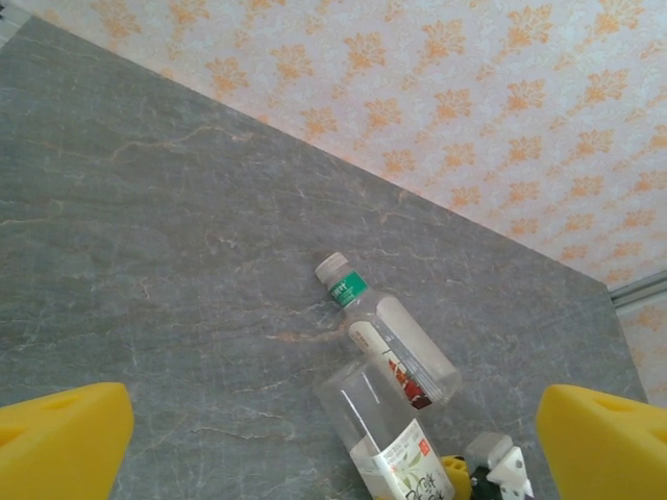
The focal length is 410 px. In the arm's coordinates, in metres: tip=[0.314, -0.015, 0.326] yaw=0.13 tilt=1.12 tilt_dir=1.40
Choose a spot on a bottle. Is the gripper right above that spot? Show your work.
Bottle: pixel (383, 328)
Where the gripper would land: (130, 483)
Offset right in the image ≈ 0.213 m
Offset up in the image ≈ 0.154 m
Image right, in the arm's axes = (cos(yaw), sin(yaw)) = (cos(0.13), sin(0.13)) = (0.992, 0.130)
Image up, in the arm's axes = (-sin(yaw), cos(yaw)) = (-0.130, 0.992)
Move = offset right × image right + offset up × image up = 0.213 × (0.992, 0.130) + 0.154 × (-0.130, 0.992) = (0.191, 0.180) m
Target = tip + move = (0.314, -0.015) + (0.191, 0.180) = (0.505, 0.165) m
Length of the move = √(0.191² + 0.180²) = 0.262 m
Lined up (within 0.02 m)? 0.262 ≥ 0.02, so no
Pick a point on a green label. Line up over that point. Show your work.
Green label: pixel (350, 286)
Where the gripper would land: (130, 483)
Offset right in the image ≈ 0.180 m
Offset up in the image ≈ 0.201 m
Image right, in the arm's axes = (cos(yaw), sin(yaw)) = (cos(0.13), sin(0.13)) = (0.992, 0.130)
Image up, in the arm's axes = (-sin(yaw), cos(yaw)) = (-0.130, 0.992)
Move = offset right × image right + offset up × image up = 0.180 × (0.992, 0.130) + 0.201 × (-0.130, 0.992) = (0.152, 0.223) m
Target = tip + move = (0.314, -0.015) + (0.152, 0.223) = (0.466, 0.208) m
Length of the move = √(0.152² + 0.223²) = 0.270 m
Lined up already (within 0.02 m)? 0.270 ≥ 0.02, so no
